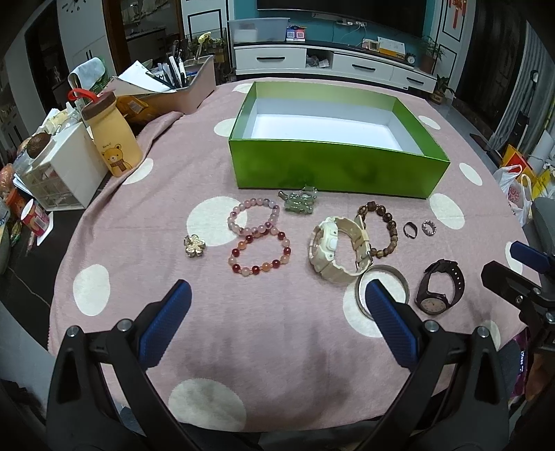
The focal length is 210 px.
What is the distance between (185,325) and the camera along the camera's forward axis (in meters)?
0.17

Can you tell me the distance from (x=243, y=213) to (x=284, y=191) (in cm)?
5.9

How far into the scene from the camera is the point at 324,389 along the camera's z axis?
5.34 inches

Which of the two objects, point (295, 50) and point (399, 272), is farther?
point (295, 50)

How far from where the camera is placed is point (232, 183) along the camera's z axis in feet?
0.89

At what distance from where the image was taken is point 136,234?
0.736ft

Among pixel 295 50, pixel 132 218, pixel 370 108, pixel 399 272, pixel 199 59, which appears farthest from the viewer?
pixel 295 50

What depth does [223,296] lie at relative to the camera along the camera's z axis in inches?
7.37

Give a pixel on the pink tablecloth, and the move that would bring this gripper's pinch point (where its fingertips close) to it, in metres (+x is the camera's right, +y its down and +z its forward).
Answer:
[173, 180], offset (-0.148, -0.090, 0.146)

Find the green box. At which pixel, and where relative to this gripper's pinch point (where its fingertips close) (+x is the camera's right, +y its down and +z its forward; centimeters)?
[333,170], offset (6.4, -9.1, 10.1)

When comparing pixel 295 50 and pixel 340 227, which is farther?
pixel 295 50

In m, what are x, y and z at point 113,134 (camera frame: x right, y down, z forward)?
(-0.253, -0.133, 0.237)

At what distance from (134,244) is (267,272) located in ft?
0.55

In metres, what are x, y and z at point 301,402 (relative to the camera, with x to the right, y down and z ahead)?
(0.021, 0.153, 0.129)

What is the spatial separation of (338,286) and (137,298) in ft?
0.68

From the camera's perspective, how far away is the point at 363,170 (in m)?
0.23

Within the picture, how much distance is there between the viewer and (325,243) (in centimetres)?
17.8

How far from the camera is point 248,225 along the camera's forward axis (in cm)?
23.4

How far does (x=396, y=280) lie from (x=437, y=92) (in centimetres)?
268.2
